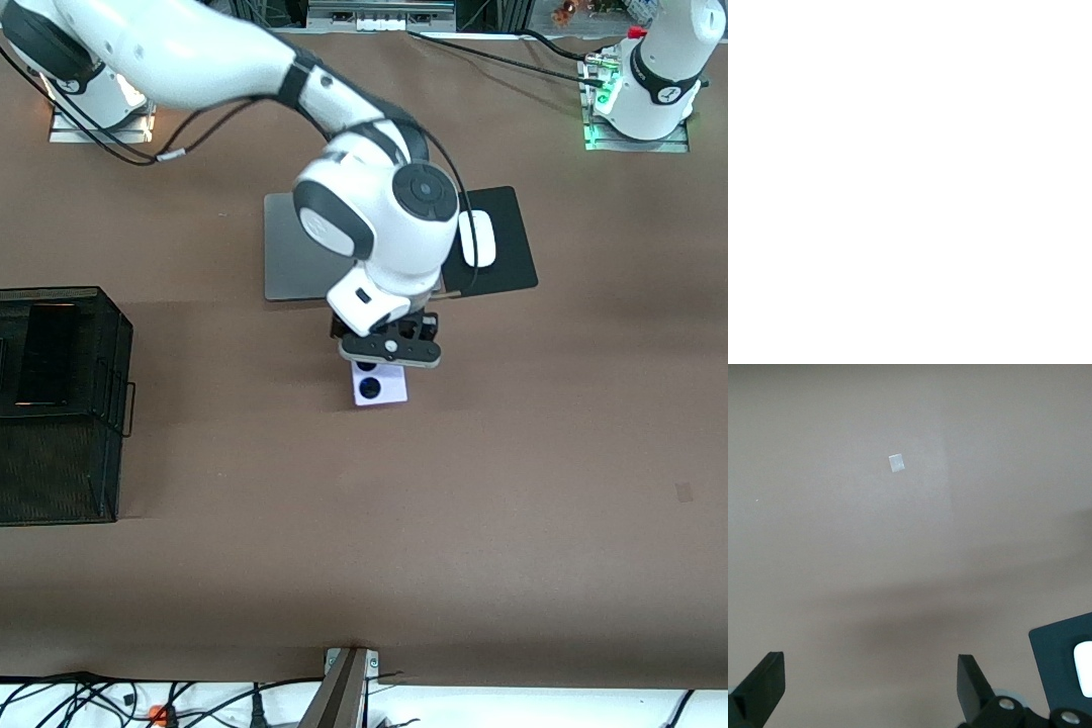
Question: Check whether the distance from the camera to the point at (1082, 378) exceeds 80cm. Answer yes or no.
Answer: no

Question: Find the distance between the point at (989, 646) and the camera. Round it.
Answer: 58cm

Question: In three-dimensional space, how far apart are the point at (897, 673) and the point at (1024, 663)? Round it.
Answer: 25cm

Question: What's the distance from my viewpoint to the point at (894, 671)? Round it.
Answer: 58cm

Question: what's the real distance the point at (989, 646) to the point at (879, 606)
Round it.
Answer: 23cm

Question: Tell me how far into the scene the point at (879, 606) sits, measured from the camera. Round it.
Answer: 57cm

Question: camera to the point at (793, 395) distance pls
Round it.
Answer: 53cm

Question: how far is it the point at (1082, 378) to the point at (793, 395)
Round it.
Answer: 52cm

